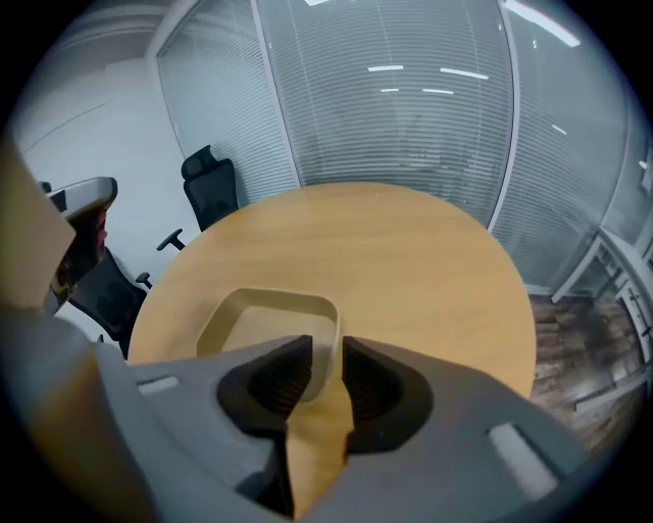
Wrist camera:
Prompt: Say which is more distant from the camera: the point at x=263, y=153 or the point at x=387, y=282.
Response: The point at x=263, y=153

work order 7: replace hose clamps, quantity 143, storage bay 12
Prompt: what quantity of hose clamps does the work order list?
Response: 143 hose clamps

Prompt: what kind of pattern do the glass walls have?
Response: they're covered in thin horizontal lines, like blinds.

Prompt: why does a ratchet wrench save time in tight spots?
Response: it turns the fastener in one direction and swings back freely, so you don't have to lift it off and reset it each time.

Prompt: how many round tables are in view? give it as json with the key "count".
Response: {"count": 1}

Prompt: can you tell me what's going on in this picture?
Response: a gripper with black fingers is held over a round wooden table with a shallow tan tray on it, in a room with glass walls and dark office chairs.

Prompt: Compute the depth of the point at x=299, y=265 in camera coordinates. (in centimeters) No need to be exact. Say it as you would aloud.
Response: Twenty-nine centimetres

Prompt: The point at x=438, y=182 and the point at x=349, y=297: which is further from the camera?
Response: The point at x=438, y=182

